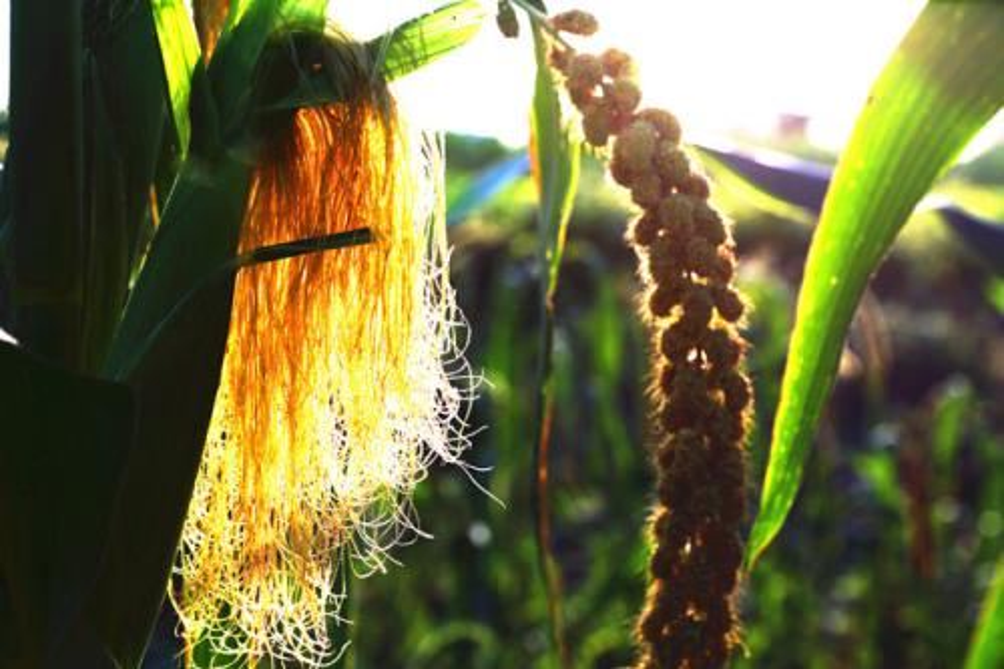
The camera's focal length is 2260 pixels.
(1) Measure the straight-line distance from the sunlit silk tassel located at 324,378 to the surface at 904,119. No need to be exact.
Solution: About 18cm.
(2) Measure the straight-line distance from the surface at 27,294 to the surface at 105,207. No need to be exact.
Solution: About 3cm.
(3) I need to know: is the sunlit silk tassel located at 324,378 over 100cm from the camera?
Solution: No.
(4) From the viewpoint of this shot, is the surface at 105,207 under 38cm away?
Solution: No.
(5) Tell me the distance from the camera to the surface at 703,354. No need to be exact.
Solution: About 46cm.
